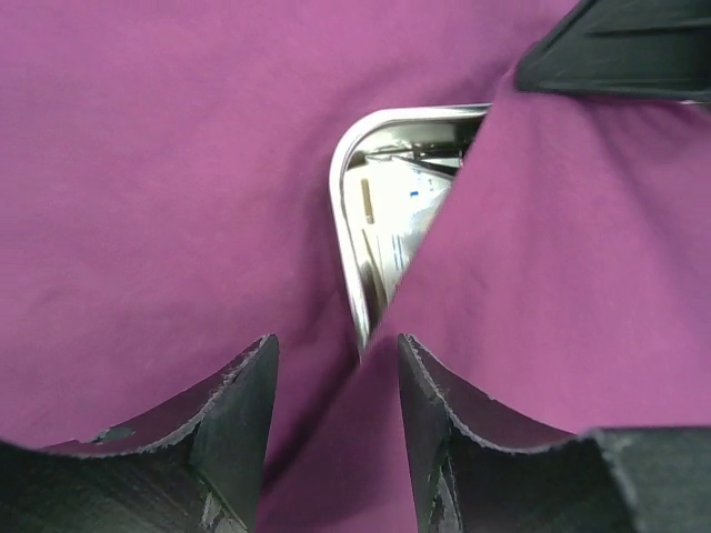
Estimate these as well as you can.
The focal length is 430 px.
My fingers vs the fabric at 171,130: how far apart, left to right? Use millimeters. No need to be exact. Roughly 71 mm left.
